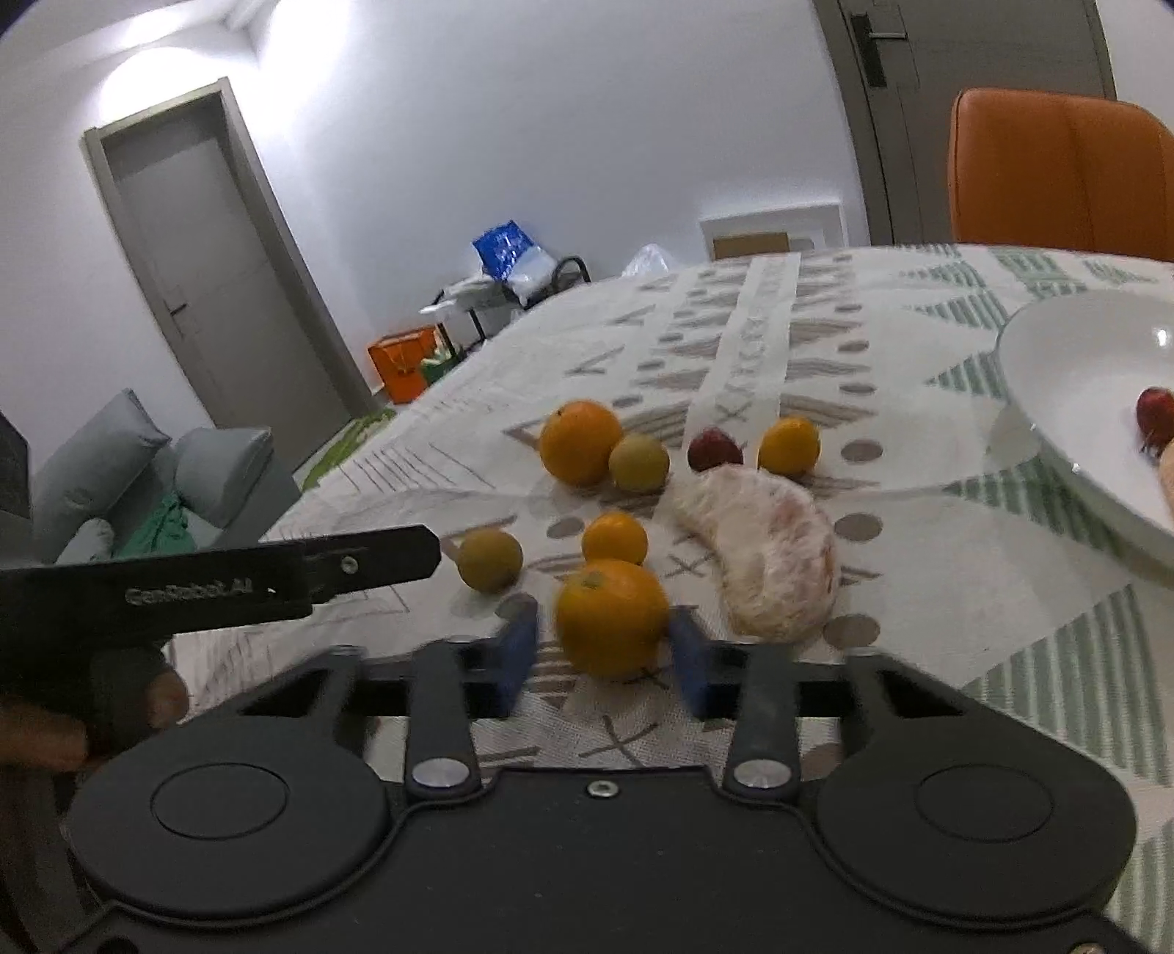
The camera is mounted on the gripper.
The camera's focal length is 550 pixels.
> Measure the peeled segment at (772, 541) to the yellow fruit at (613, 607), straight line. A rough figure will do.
About 7 cm.
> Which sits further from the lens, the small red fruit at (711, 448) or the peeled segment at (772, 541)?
The small red fruit.
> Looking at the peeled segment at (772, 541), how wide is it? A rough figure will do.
About 4 cm.
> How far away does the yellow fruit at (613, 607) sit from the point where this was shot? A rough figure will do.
About 13 cm.
